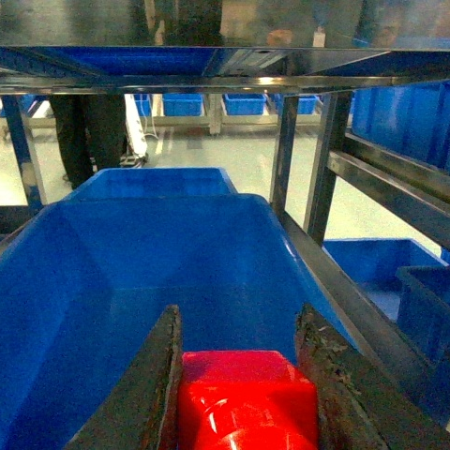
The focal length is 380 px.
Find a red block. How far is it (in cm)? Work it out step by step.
Pixel: (247, 401)
Edge pixels: (178, 400), (317, 400)
Size in the image = 317 − 178 = 139 px
Actual size ≈ 2.9 cm
Distance = focal length × actual size ÷ size in the image = 380 × 2.9 ÷ 139 = 7.9 cm
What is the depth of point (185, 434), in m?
0.076
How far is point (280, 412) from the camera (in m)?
0.074
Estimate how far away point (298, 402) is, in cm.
7.7
